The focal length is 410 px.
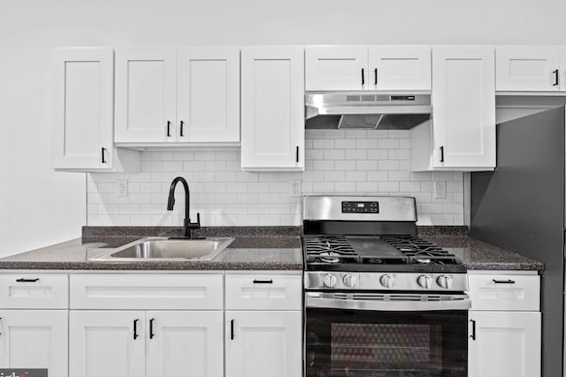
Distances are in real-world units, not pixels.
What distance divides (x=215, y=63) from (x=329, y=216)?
123cm

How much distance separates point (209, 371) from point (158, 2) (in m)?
2.46

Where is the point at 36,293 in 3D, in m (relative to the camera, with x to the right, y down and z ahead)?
(-1.25, 0.53, 2.13)

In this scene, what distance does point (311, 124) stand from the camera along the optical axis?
272cm

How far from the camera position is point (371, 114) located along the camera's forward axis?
2.43 metres

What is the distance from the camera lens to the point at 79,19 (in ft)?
9.74

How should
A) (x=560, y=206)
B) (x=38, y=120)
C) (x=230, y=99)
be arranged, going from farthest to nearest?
(x=38, y=120), (x=230, y=99), (x=560, y=206)

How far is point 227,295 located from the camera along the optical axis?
2.10 metres

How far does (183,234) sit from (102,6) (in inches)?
67.9

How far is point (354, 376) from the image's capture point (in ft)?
6.48

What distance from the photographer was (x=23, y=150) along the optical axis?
298cm

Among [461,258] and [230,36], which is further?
[230,36]

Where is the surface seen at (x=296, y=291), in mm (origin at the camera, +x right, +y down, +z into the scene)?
(69, 517, 2085)

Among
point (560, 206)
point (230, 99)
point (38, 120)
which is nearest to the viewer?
point (560, 206)

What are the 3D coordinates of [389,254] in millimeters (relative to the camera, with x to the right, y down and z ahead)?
(562, 347, 2171)

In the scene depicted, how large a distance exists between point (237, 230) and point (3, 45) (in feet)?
6.98

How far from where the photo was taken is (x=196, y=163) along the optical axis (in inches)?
115

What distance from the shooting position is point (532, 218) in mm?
2106

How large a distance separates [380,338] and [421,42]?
6.66 feet

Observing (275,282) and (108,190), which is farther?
(108,190)

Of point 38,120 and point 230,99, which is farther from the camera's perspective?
point 38,120

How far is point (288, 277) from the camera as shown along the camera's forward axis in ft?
6.85

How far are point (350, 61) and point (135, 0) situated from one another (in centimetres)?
164
